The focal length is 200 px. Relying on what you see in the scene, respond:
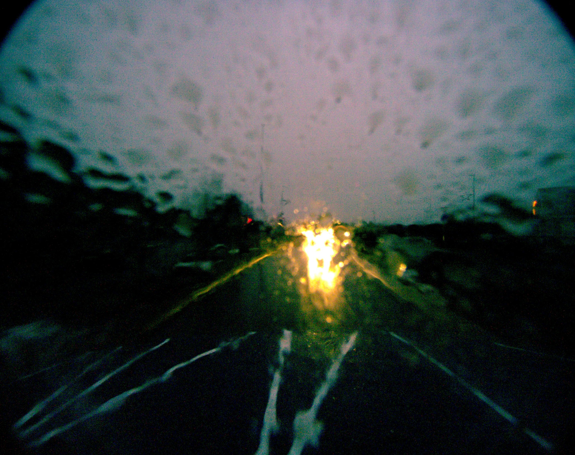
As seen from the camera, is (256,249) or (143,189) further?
(143,189)

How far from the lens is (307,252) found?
61.4 ft

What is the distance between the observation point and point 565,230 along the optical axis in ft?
70.0

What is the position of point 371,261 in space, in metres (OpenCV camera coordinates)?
(3.69, 1.40, 8.98)

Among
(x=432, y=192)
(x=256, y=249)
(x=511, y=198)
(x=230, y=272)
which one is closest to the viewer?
(x=230, y=272)

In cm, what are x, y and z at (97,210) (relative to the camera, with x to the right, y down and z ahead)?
(-2666, -274, 2810)

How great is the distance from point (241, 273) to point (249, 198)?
2391 cm

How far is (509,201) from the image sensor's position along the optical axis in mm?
54048

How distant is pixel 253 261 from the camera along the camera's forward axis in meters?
9.08

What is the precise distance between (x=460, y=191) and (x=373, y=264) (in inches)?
717

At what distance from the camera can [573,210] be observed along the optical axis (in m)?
21.4

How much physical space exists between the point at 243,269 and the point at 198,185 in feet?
16.8

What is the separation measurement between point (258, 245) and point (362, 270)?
370 inches

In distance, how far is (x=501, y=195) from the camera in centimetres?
5473

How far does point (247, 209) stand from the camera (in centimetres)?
2888

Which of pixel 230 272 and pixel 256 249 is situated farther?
pixel 256 249

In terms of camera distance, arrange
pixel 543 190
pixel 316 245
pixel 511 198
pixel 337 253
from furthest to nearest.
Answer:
pixel 511 198, pixel 543 190, pixel 316 245, pixel 337 253

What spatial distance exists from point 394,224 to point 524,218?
1780 inches

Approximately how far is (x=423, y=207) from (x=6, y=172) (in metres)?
34.1

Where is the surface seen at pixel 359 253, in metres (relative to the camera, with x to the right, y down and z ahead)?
(4.19, 1.40, 11.86)

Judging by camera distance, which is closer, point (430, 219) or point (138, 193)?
point (430, 219)

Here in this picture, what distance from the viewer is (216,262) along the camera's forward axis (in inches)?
376

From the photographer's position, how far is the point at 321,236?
18609 millimetres
